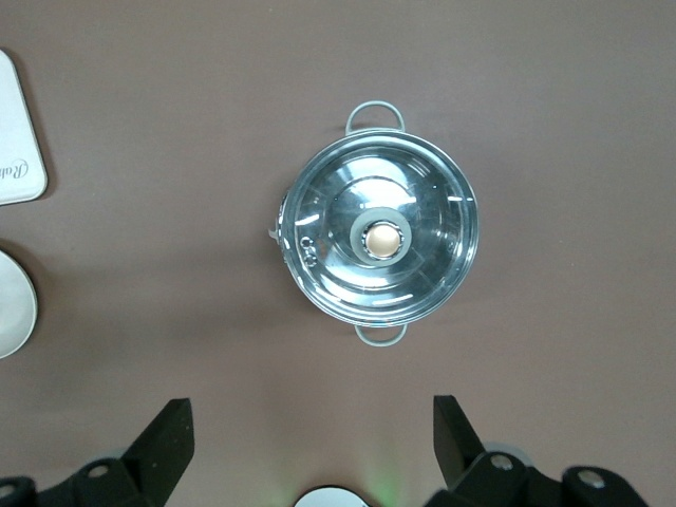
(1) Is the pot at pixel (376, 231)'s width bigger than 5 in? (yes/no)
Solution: Yes.
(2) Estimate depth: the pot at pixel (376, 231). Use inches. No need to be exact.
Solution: Around 18 in.
